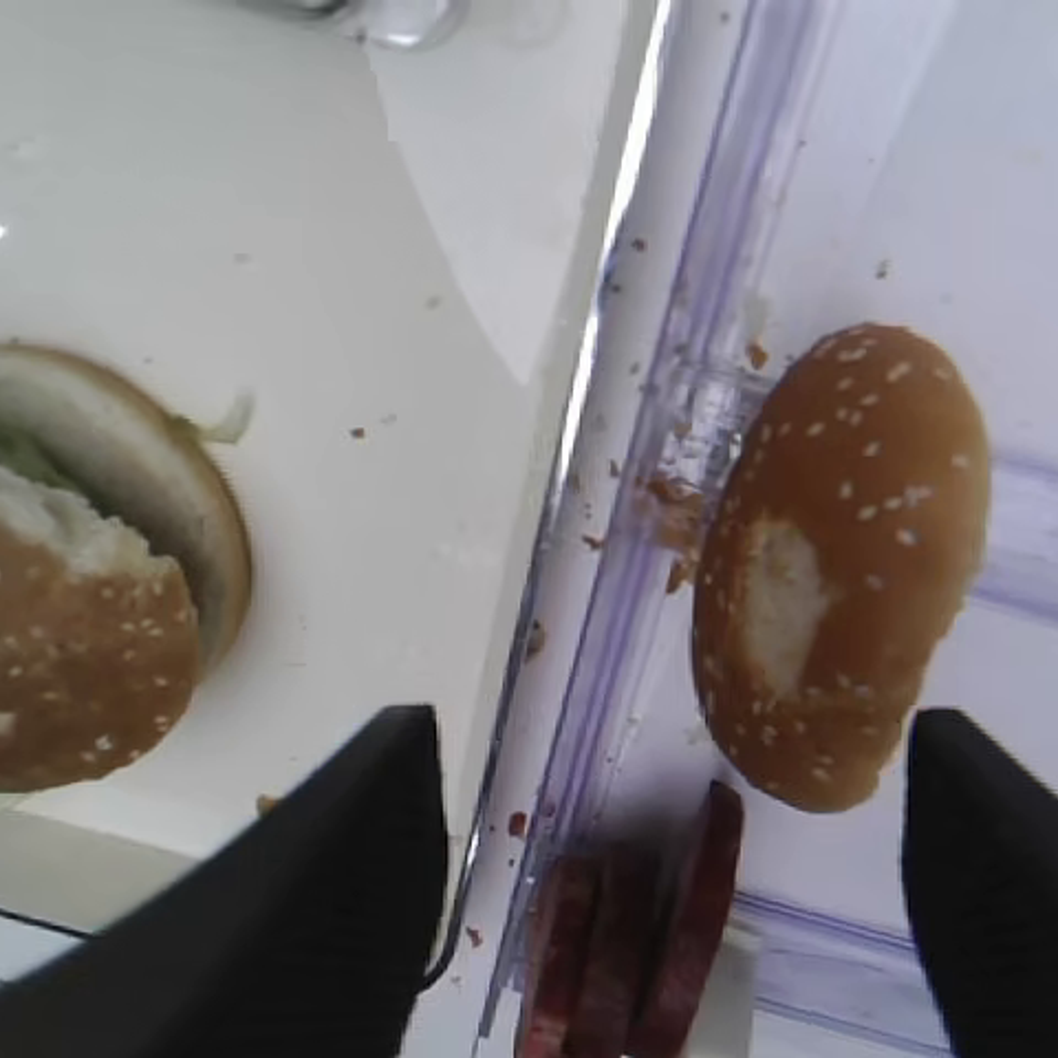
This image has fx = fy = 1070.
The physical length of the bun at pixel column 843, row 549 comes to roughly 8 cm.
